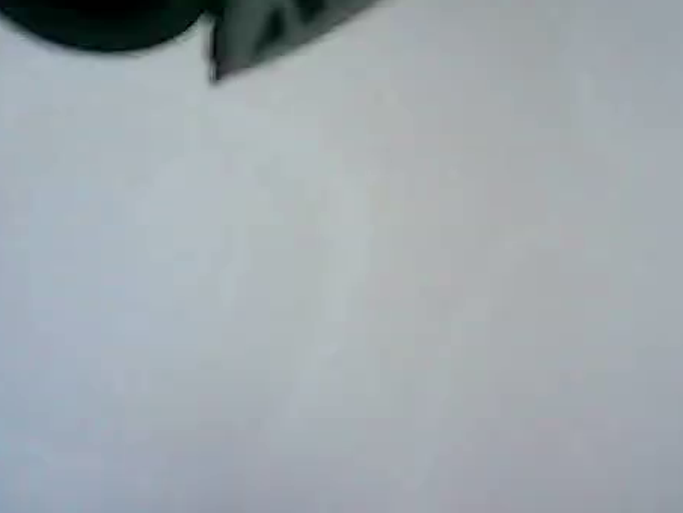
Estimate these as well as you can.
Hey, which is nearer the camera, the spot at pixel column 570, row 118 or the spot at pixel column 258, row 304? the spot at pixel column 570, row 118
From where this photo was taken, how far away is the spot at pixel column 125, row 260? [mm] 219 mm
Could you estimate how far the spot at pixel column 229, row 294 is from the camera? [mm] 218 mm
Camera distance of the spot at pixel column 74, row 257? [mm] 221 mm
